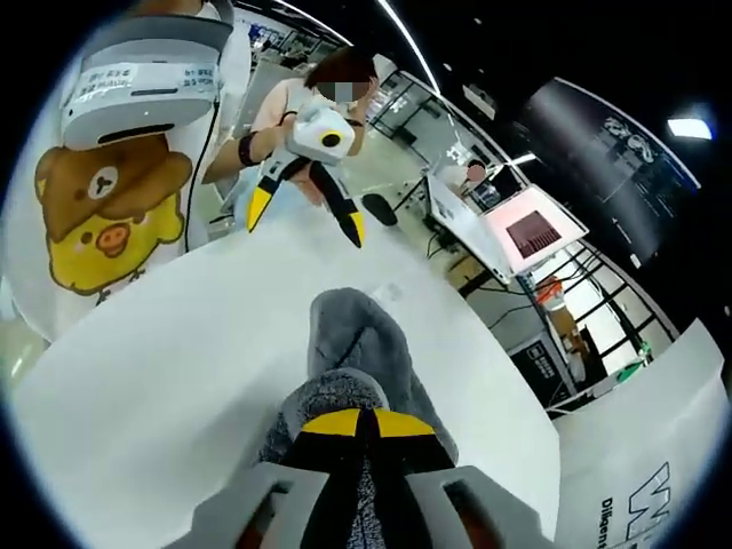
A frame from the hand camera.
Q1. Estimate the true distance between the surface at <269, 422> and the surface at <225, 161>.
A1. 0.382m

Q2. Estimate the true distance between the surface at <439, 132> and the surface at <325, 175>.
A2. 5.912m

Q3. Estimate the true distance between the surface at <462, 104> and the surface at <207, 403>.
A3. 6.323m

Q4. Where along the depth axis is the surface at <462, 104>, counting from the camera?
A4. 3.976m

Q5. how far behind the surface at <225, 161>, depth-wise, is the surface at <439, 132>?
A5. 4.291m

